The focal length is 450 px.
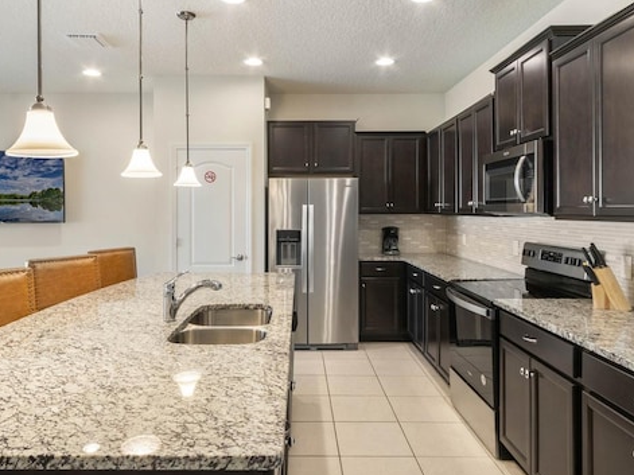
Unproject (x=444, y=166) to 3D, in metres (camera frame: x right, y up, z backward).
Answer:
(1.24, 0.70, -4.47)

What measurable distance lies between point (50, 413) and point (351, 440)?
7.03 ft

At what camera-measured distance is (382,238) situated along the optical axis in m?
5.30

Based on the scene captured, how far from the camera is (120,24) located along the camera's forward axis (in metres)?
3.18

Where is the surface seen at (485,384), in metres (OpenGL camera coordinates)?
(0.99, -0.86, -2.77)

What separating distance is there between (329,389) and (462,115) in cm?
256

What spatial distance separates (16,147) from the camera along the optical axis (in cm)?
161

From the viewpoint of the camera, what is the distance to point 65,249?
17.2 ft

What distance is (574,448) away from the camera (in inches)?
74.7

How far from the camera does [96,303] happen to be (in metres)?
2.29

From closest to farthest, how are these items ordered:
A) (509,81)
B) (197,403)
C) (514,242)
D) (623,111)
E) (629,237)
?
(197,403)
(623,111)
(629,237)
(509,81)
(514,242)

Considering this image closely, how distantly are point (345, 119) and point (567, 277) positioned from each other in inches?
126

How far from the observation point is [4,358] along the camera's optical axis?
4.74 ft

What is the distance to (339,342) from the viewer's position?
4.67 metres

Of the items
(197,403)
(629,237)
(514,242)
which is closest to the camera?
(197,403)

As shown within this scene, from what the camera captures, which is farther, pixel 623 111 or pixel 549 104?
pixel 549 104

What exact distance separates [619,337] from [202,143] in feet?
12.3

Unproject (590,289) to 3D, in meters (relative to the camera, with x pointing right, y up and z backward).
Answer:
(1.48, -0.28, -2.56)

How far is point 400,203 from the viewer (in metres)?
5.07

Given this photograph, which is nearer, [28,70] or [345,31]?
[345,31]

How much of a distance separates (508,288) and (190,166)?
224 centimetres

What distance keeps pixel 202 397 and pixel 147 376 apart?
0.24m

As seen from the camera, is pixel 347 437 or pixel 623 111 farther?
pixel 347 437
